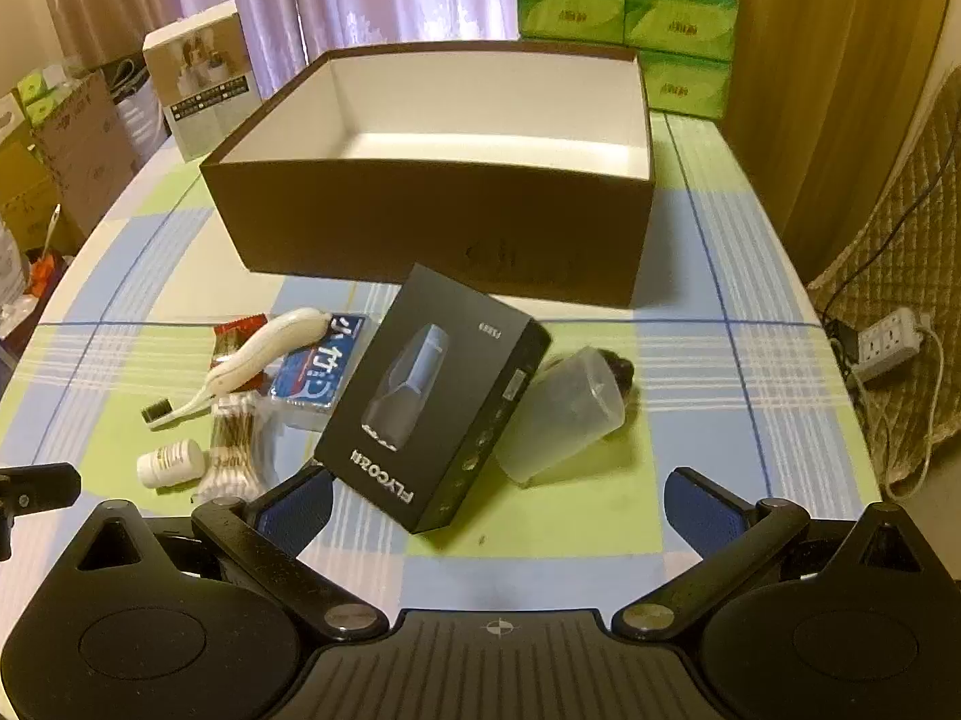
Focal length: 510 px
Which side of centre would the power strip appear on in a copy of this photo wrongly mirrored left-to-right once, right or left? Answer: left
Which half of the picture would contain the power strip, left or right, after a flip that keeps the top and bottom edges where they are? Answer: left
